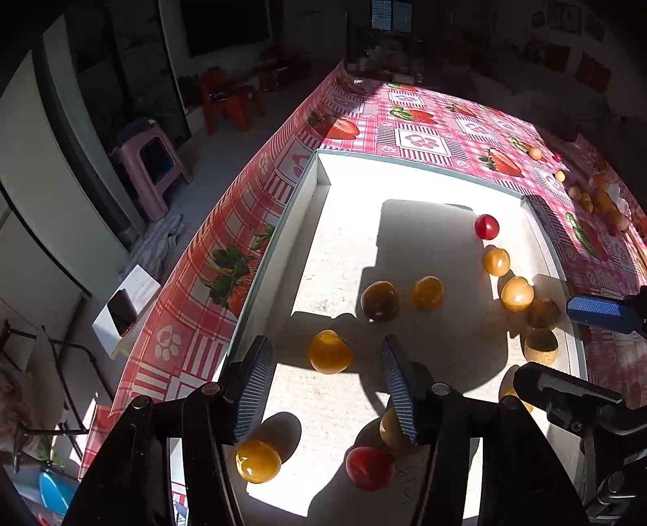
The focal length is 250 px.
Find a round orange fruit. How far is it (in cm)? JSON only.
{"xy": [330, 351], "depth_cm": 11.6}
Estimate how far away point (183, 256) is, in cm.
10.8
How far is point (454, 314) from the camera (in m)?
0.143
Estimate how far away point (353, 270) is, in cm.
16.4
